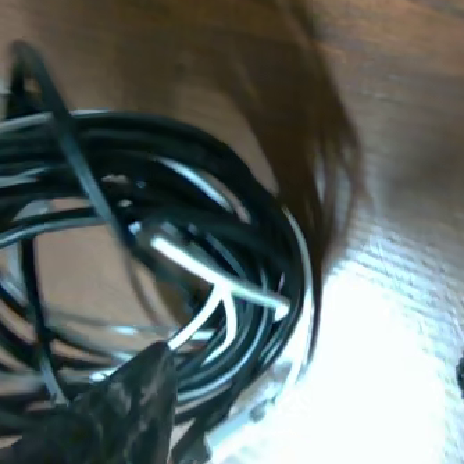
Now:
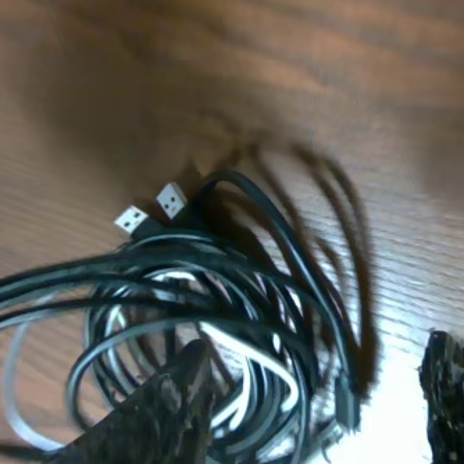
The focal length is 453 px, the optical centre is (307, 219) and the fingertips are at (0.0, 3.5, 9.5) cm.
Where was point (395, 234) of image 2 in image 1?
[392, 230]
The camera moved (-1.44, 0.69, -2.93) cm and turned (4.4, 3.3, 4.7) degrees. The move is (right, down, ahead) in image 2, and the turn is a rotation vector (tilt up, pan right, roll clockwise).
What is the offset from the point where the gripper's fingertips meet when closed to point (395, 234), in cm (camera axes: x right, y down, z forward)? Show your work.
Match in image 1: (392, 230)
Lens distortion: small
Without the rotation = (392, 230) rotated by (-4.4, -3.3, -4.7) degrees = (368, 259)
Parallax in x = 368 - 395 = -27 px
Pixels from centre = 368 - 307 = 61 px
Depth = (focal length * move right - pixels from centre * move ahead) / parallax = (453 * (-1.44) - 61 * (-2.93)) / (-27) = (-652.32 - (-178.73)) / (-27) = -473.59 / (-27) = 17.5 cm
Right of the camera = (x - centre x) * depth / focal length = (395 - 307) * 17.5 / 453 = 3.4 cm
Down from the camera = (y - centre y) * depth / focal length = (234 - 219) * 17.5 / 453 = 0.6 cm
From the fingertips = (right, down, depth) - fingertips = (3.4, 0.6, 17.5) - (0.0, 3.5, 9.5) = (3.4, -2.9, 8.0) cm
Is that point where the fingertips would close? no
